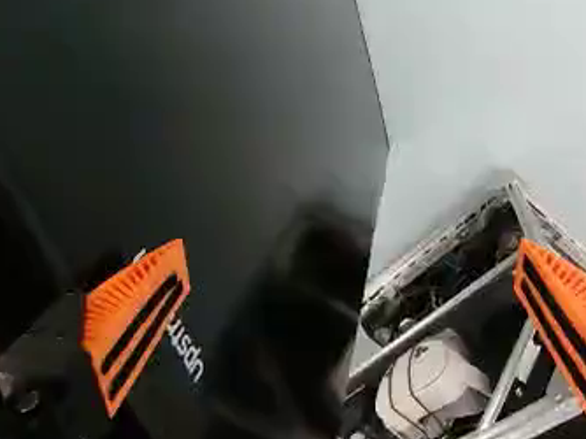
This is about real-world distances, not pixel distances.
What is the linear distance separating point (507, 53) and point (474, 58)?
6.2 cm

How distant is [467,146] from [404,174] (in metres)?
0.152

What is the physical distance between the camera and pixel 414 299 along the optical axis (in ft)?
3.157

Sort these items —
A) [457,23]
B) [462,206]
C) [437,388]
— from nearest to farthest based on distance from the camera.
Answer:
[437,388] < [457,23] < [462,206]

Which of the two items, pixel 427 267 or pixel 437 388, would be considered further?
pixel 427 267

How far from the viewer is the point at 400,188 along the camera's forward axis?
3.107 feet

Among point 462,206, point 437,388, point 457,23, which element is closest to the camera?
point 437,388

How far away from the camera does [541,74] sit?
0.732m

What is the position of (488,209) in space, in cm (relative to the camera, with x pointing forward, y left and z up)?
(84.0, -40.8, 1.7)

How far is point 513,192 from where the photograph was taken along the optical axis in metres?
0.753

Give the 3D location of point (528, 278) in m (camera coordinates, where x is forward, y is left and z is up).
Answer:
(0.163, -0.095, -0.024)

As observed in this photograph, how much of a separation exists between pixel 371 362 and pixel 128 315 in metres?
0.727

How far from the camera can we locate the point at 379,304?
1.026 meters

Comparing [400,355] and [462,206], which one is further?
[462,206]

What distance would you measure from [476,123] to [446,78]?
116 mm

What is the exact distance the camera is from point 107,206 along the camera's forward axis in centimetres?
18.7

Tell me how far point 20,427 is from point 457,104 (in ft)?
2.788

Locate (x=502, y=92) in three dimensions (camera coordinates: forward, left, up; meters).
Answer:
(0.770, -0.418, 0.250)

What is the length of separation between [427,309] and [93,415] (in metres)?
0.878

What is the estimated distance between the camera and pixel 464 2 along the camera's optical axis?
2.323 ft

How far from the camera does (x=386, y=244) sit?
3.399 feet

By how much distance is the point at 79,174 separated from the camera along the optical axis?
0.584ft
